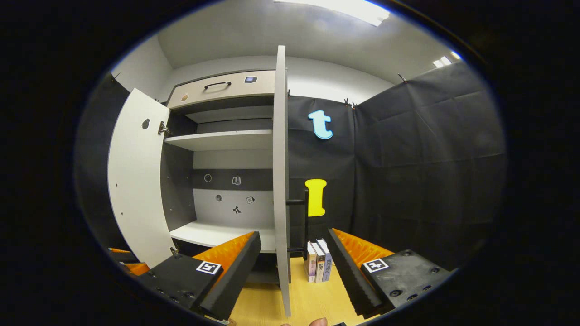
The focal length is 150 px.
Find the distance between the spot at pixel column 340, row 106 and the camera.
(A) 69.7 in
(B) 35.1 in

B

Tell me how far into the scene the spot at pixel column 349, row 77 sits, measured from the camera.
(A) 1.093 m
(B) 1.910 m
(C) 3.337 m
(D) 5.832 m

A

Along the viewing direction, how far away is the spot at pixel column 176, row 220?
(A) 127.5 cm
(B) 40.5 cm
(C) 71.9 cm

B

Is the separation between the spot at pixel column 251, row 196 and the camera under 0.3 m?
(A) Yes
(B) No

B

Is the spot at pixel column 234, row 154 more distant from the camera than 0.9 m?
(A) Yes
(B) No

B

